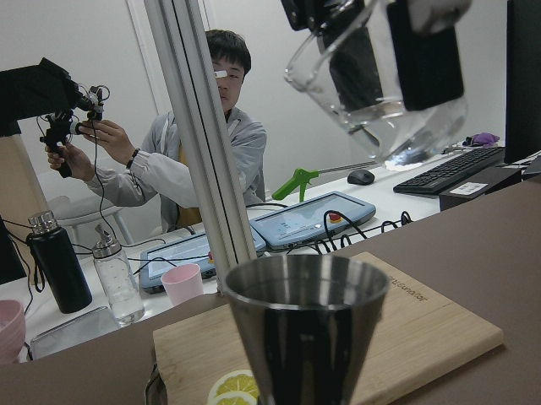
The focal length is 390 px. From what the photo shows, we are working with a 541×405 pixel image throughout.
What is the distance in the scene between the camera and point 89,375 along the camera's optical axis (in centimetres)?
47.7

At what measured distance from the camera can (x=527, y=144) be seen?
2.777 feet

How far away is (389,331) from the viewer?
420 millimetres

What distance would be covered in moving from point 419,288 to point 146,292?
24.42 inches

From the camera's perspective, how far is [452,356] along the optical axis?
37.0cm

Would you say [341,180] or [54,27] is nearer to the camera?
[341,180]

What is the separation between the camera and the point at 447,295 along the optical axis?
485mm

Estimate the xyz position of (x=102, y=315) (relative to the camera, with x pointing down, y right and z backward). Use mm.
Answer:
(211, -321, -749)

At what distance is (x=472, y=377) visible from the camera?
36.1 cm

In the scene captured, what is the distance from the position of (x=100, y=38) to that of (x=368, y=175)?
1712mm

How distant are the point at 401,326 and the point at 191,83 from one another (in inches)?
15.02

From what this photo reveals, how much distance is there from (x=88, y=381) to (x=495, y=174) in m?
0.97

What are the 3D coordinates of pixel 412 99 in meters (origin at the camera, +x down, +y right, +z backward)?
(-0.054, 0.072, -0.201)

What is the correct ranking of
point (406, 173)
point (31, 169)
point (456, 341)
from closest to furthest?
point (456, 341)
point (31, 169)
point (406, 173)

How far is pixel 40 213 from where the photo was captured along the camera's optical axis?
83.6cm

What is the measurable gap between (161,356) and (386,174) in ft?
3.63

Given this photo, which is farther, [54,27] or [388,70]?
[54,27]

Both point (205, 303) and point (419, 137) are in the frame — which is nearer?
point (419, 137)

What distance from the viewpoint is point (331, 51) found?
0.21 meters

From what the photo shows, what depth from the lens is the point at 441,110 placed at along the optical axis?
0.21 m

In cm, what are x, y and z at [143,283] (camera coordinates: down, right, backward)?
(17.7, -28.5, -87.6)

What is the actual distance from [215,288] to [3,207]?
2.022ft

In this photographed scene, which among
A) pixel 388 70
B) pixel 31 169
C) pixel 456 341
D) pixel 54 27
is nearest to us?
pixel 388 70
